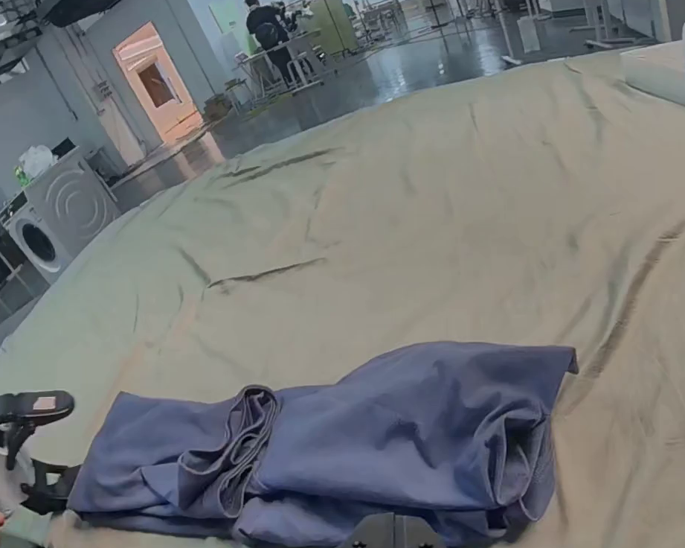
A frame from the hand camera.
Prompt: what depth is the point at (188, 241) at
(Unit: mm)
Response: Roughly 804 millimeters.

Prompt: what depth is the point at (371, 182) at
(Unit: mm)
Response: Roughly 656 millimeters.

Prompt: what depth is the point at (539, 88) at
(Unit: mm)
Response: Roughly 770 millimeters.

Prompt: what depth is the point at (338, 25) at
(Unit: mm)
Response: Roughly 6171 millimeters.

